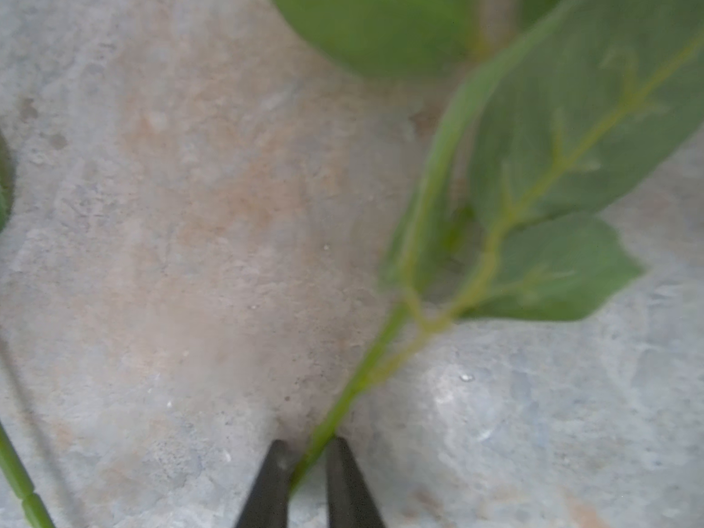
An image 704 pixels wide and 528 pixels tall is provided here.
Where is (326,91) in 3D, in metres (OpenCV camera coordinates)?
(-0.008, -0.045, 0.087)

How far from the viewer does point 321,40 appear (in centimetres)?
8.1

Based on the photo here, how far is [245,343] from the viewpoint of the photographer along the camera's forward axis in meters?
0.095

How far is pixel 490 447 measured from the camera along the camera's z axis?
0.323ft

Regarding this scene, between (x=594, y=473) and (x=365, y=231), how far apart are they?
3.71 inches

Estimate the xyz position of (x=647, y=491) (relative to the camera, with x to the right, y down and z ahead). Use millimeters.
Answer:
(84, 61, 99)

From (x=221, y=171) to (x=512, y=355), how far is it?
0.100m

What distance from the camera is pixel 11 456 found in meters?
0.095

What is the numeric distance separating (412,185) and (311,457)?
0.087 meters

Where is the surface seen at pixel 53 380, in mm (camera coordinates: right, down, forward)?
(-109, 40, 96)

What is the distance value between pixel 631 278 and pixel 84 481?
18.9 cm

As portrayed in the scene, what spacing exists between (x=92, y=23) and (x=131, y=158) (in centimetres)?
3.8

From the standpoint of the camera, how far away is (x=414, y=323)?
0.094 m

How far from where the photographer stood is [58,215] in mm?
90

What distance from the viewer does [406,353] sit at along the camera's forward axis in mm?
93

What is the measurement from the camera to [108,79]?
0.086m

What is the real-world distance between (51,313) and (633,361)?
0.601 feet

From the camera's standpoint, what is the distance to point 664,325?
0.310 feet
